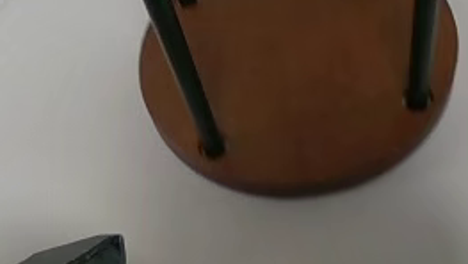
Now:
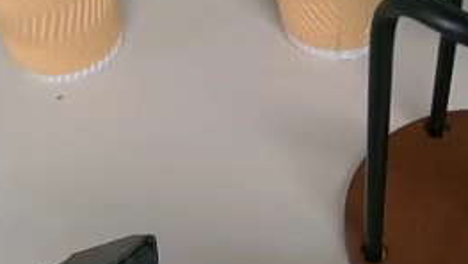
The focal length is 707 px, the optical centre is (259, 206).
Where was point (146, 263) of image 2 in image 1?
on the gripper
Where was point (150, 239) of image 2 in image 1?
on the gripper
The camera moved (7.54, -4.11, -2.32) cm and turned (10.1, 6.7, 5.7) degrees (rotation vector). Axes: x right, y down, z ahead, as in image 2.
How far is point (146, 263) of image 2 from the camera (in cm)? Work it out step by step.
In image 1: it moves with the camera, so can't triangulate
Estimated depth ≈ 10.2 cm
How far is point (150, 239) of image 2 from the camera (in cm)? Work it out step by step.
In image 1: it moves with the camera, so can't triangulate
Estimated depth ≈ 10.6 cm
